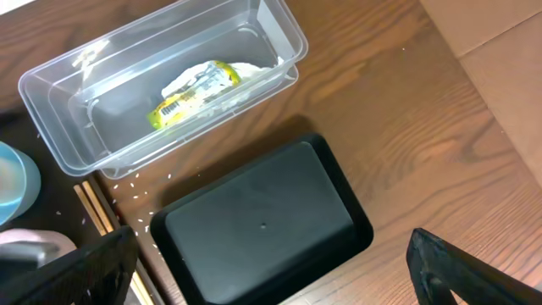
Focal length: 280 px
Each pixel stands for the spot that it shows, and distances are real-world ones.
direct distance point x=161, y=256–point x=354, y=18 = 48.7 cm
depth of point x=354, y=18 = 46.6 cm
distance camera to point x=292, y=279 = 40.2 cm
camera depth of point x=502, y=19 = 49.7 cm
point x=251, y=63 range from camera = 43.1 cm
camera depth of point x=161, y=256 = 39.1 cm
